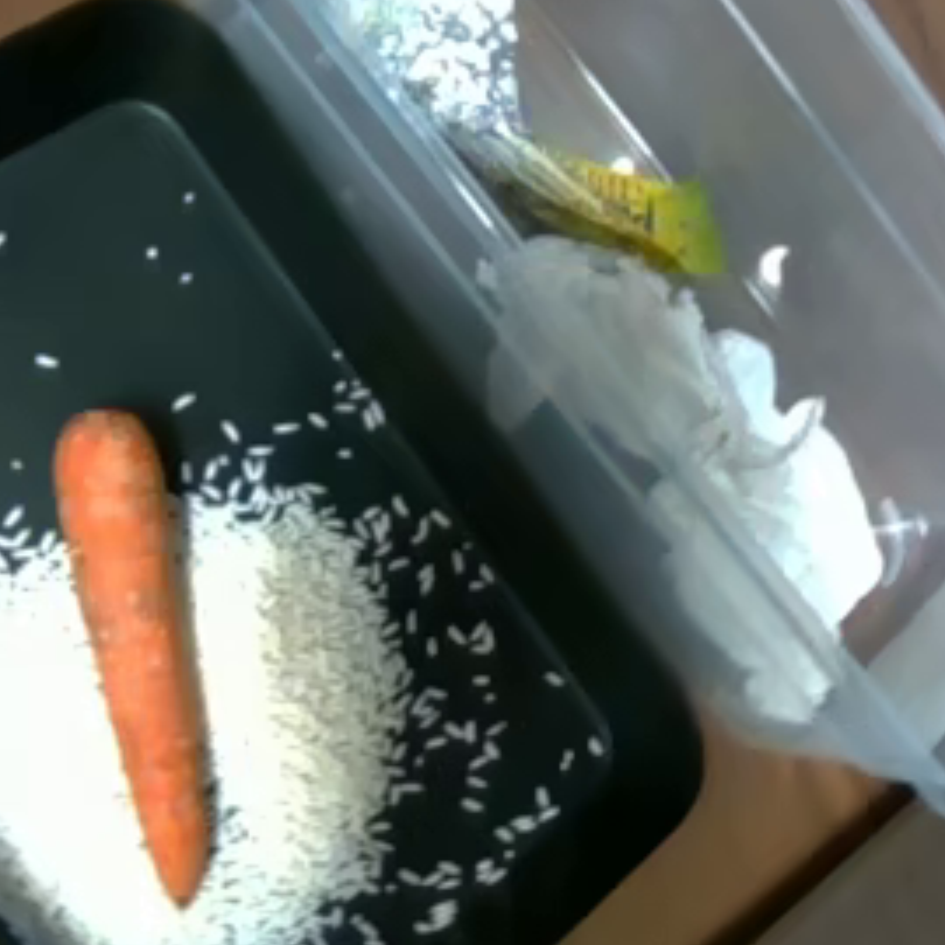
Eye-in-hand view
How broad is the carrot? about 2.2 centimeters
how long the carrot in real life about 13.1 centimeters
